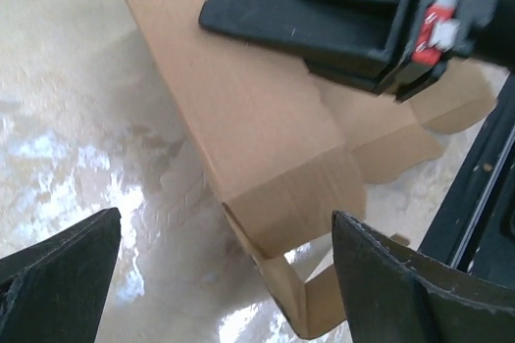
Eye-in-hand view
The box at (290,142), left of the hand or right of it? To grasp the box at (290,142), the jaws have to slide right.
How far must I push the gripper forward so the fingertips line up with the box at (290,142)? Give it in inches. The forward distance from the fingertips along the approach axis to the box at (290,142) is 1.0 inches.
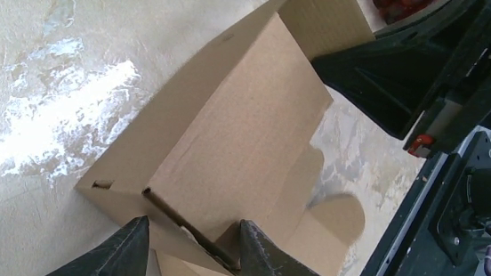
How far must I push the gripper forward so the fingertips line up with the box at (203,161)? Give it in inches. The forward distance from the fingertips along the approach axis to the box at (203,161) is 0.6 inches.
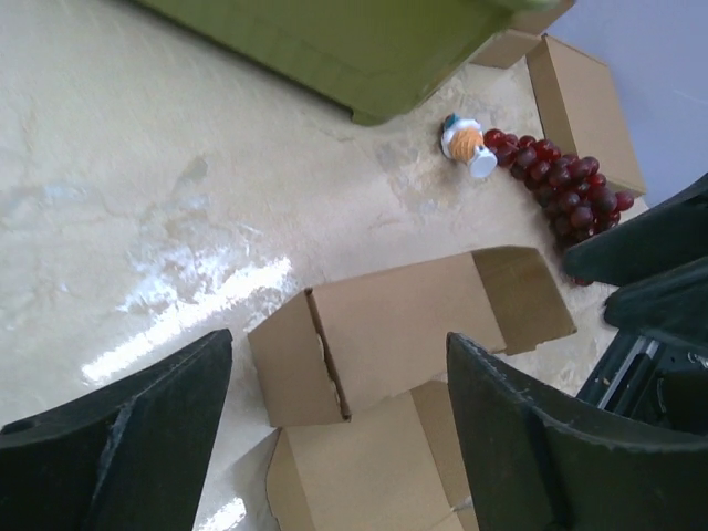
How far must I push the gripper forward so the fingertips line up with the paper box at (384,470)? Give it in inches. The forward distance from the fingertips along the approach axis to the paper box at (384,470) is 0.4 inches.
